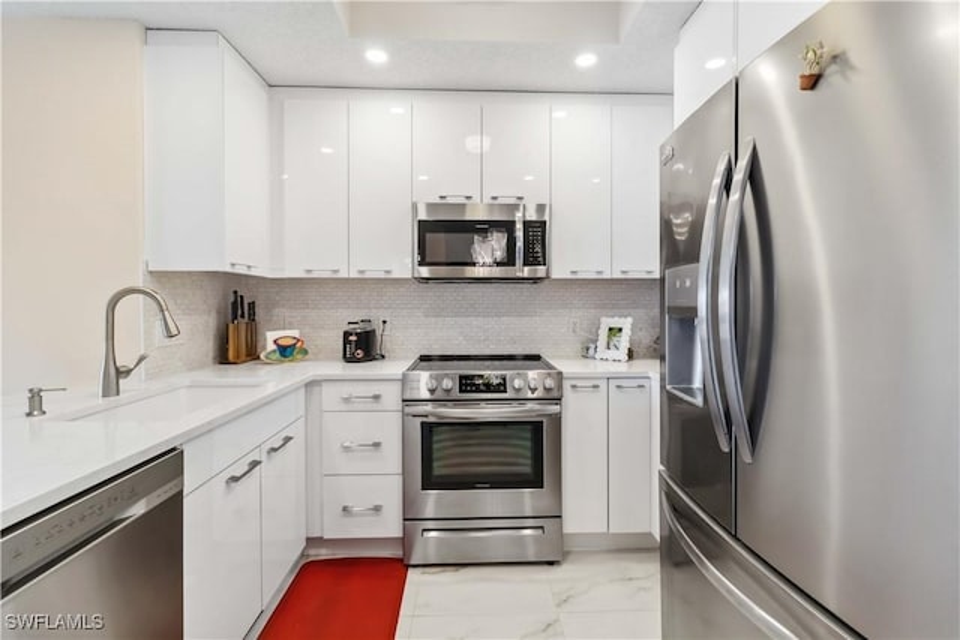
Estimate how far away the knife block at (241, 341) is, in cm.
270.1
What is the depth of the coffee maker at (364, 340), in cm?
278.3
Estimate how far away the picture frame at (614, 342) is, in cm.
284.2
